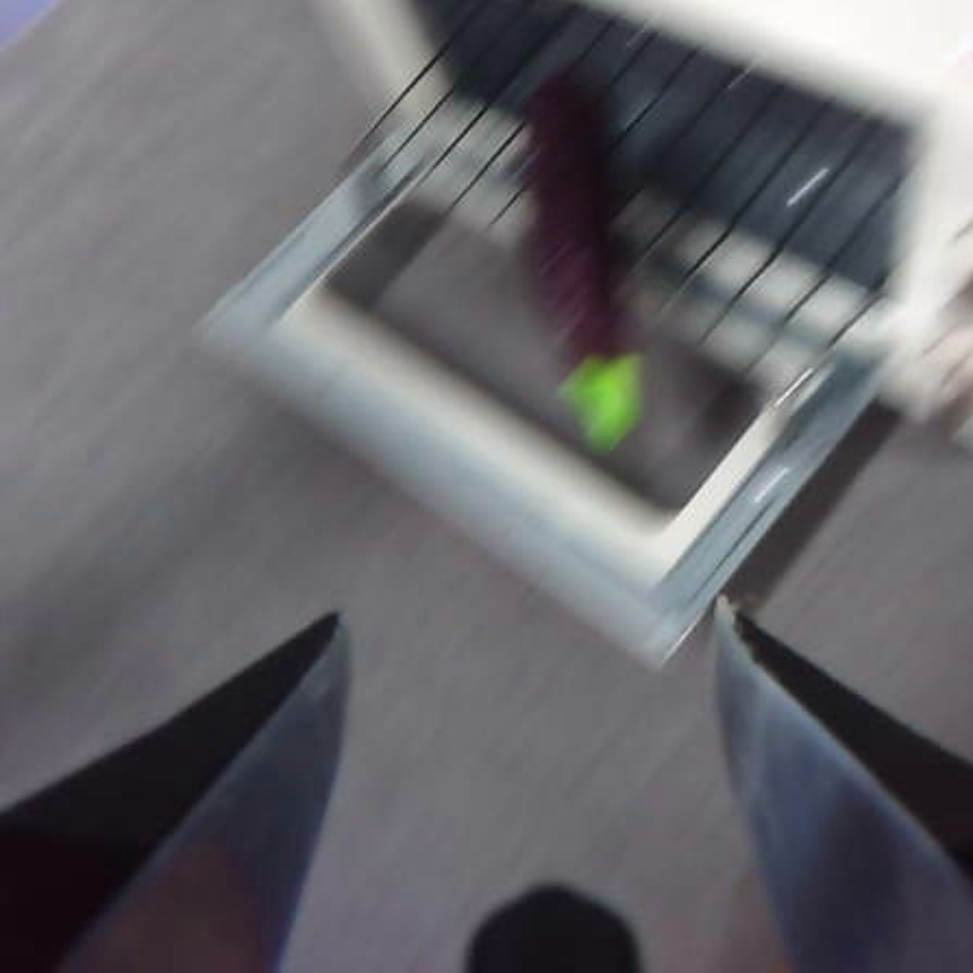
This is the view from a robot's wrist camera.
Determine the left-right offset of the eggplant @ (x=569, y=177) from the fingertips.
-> Right: 1.3 cm.
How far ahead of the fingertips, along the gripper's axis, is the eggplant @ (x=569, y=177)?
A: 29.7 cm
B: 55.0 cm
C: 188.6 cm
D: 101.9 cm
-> A
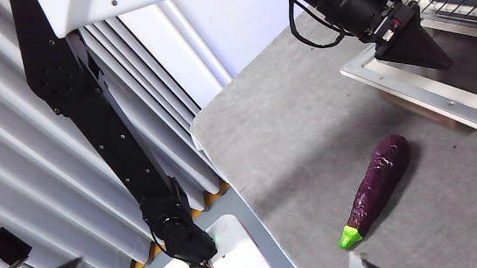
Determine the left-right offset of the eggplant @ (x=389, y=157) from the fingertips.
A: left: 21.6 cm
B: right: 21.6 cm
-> B
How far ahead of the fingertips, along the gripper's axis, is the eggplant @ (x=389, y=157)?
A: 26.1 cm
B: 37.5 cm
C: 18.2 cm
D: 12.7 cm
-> B
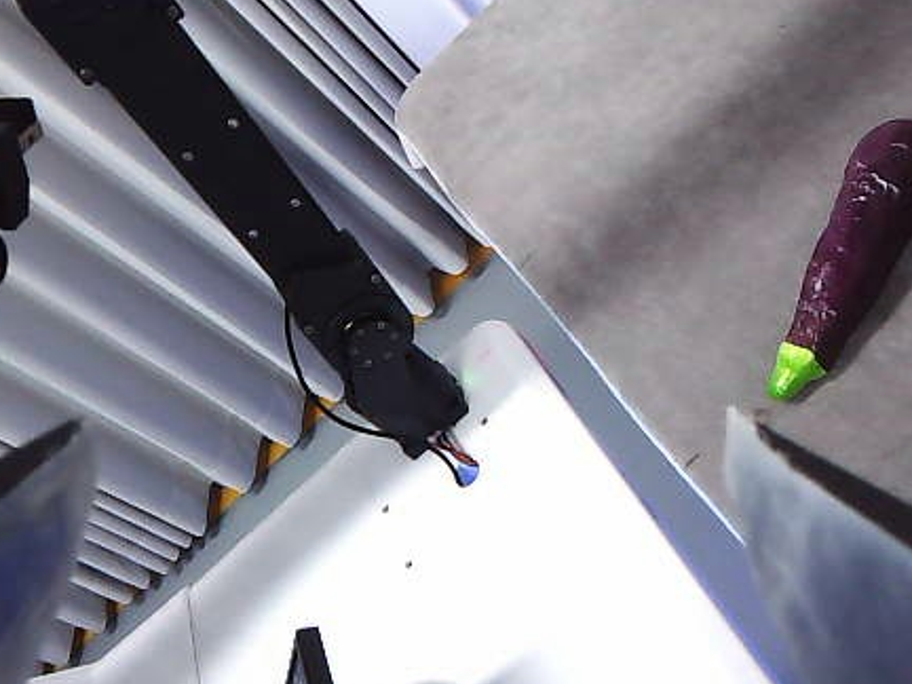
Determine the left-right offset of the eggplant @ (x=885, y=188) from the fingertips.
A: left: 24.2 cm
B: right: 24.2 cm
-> B
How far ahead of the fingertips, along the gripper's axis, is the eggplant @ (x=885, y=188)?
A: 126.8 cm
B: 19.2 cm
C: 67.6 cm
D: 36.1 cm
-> D
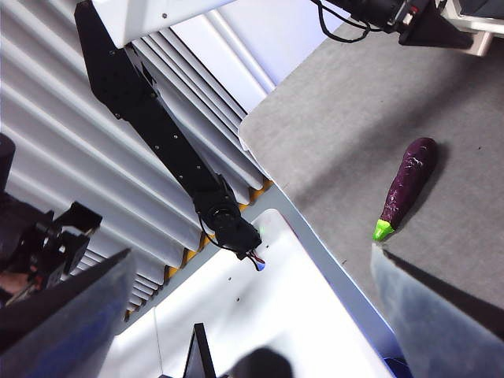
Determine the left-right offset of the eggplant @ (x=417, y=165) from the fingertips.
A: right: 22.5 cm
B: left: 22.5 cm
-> A
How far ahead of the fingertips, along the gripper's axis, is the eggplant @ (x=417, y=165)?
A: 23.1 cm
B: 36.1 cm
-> B
